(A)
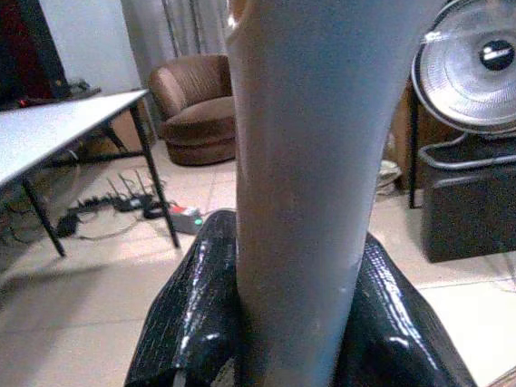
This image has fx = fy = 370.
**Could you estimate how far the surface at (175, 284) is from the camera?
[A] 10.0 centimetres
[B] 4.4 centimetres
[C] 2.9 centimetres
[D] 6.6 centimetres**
[D] 6.6 centimetres

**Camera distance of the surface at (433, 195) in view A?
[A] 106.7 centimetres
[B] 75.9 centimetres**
[A] 106.7 centimetres

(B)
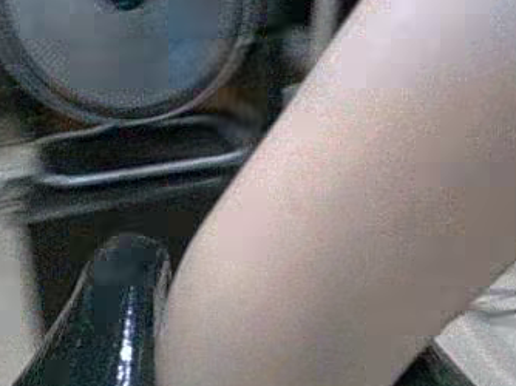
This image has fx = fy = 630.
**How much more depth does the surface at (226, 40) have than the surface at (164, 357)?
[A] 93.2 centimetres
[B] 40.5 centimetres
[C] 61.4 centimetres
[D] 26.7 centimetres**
[A] 93.2 centimetres

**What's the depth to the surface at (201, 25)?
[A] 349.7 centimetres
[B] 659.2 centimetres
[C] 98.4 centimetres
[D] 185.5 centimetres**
[C] 98.4 centimetres

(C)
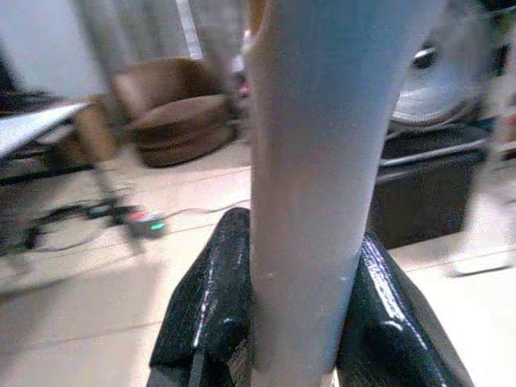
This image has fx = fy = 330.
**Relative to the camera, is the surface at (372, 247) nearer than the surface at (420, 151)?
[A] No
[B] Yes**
[B] Yes

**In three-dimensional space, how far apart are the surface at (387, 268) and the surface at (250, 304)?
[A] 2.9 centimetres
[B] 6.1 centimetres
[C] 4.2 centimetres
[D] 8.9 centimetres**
[A] 2.9 centimetres

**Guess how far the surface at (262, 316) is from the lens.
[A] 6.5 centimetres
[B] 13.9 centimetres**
[A] 6.5 centimetres

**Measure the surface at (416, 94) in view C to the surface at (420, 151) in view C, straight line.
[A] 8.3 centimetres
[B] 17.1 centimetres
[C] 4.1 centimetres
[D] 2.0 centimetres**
[B] 17.1 centimetres

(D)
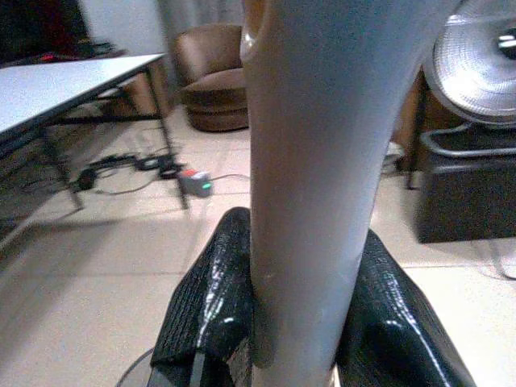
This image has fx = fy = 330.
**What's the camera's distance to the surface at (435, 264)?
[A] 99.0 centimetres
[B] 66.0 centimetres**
[A] 99.0 centimetres

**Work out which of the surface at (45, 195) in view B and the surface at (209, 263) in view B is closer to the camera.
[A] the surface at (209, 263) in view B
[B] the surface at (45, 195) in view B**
[A] the surface at (209, 263) in view B

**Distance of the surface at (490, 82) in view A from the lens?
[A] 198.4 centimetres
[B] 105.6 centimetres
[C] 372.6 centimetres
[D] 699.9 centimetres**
[B] 105.6 centimetres

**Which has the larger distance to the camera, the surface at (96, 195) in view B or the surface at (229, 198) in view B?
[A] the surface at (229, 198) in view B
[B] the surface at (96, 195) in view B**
[B] the surface at (96, 195) in view B

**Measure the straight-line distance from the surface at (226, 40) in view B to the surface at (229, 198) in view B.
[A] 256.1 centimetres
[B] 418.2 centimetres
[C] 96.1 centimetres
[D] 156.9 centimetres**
[C] 96.1 centimetres

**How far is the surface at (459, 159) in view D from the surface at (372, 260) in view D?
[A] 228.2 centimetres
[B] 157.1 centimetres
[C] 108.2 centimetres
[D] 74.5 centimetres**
[C] 108.2 centimetres

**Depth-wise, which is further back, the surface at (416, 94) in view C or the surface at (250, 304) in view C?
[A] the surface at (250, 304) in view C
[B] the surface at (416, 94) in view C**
[B] the surface at (416, 94) in view C

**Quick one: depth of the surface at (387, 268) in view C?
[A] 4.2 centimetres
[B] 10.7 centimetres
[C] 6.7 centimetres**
[C] 6.7 centimetres

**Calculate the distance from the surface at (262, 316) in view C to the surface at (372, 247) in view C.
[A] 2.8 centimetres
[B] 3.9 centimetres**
[A] 2.8 centimetres

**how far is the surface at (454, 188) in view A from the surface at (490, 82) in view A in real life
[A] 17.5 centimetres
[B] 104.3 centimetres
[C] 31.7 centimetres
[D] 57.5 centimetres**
[C] 31.7 centimetres

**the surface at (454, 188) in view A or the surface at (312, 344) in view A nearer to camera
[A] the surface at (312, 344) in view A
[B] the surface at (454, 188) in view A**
[A] the surface at (312, 344) in view A

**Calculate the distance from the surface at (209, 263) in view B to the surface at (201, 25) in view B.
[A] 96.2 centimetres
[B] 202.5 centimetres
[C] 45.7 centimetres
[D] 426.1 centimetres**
[A] 96.2 centimetres

